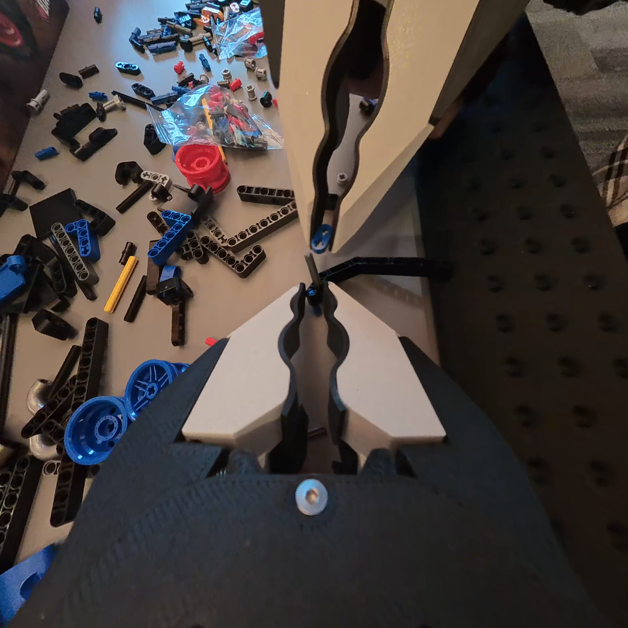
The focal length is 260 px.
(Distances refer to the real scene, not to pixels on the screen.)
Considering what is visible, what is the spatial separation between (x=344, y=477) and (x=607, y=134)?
1.72m

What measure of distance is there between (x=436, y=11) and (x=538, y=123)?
139mm

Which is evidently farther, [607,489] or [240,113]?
[240,113]

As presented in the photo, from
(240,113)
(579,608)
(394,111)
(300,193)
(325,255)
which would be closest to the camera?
(579,608)

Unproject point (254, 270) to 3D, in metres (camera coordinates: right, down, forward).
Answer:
(-0.039, -0.028, 0.171)

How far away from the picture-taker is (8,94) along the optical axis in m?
0.21

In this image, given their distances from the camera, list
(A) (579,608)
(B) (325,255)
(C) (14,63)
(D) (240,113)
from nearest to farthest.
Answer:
(A) (579,608), (B) (325,255), (D) (240,113), (C) (14,63)

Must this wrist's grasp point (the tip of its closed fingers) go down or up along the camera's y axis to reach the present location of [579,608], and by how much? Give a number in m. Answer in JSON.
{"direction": "down", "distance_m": 0.060}

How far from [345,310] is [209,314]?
95 mm

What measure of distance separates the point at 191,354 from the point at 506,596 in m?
0.16

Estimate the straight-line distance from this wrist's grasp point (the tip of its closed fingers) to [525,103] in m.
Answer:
0.19

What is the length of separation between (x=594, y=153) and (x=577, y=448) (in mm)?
1519

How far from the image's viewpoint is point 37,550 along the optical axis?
0.427 ft

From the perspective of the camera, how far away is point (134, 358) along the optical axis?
0.16m

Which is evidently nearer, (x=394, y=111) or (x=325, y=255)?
(x=394, y=111)

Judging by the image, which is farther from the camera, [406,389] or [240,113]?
[240,113]

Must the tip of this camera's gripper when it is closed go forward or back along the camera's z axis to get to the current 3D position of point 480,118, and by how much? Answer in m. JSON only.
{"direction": "forward", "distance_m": 0.020}

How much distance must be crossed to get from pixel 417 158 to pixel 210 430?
202mm

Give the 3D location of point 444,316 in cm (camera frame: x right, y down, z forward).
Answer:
(7.1, 0.2, 14.4)

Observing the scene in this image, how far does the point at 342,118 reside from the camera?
5.61 inches

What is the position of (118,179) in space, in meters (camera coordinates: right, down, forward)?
(-0.144, -0.099, 0.194)

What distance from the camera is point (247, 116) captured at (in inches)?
7.69

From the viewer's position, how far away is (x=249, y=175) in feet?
0.64

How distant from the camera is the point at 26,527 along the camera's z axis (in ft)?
0.44

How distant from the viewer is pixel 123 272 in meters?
0.17

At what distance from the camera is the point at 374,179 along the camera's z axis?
0.11 metres

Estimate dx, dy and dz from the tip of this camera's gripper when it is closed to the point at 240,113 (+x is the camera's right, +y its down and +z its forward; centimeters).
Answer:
(-5.4, -13.2, 4.2)
